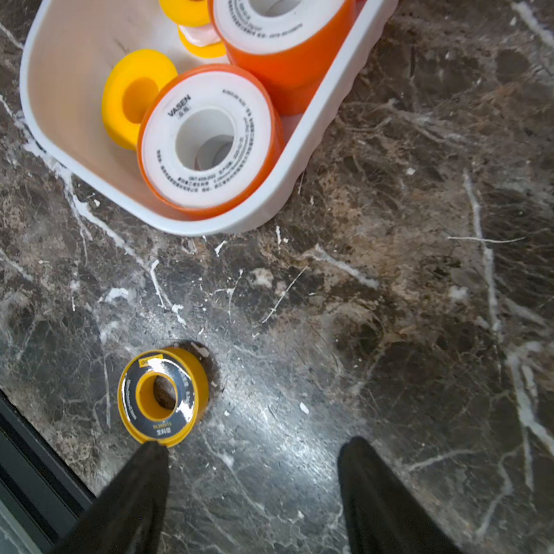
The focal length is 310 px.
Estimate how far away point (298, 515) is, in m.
0.19
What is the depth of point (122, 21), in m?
0.20
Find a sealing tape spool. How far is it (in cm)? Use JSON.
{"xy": [200, 148], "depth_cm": 17.3}
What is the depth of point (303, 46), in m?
0.14
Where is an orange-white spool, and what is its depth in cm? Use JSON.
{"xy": [283, 39], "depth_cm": 14.3}
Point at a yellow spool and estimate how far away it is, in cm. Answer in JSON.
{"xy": [144, 72], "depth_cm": 19.4}
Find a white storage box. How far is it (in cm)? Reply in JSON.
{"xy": [82, 36], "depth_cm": 18.5}
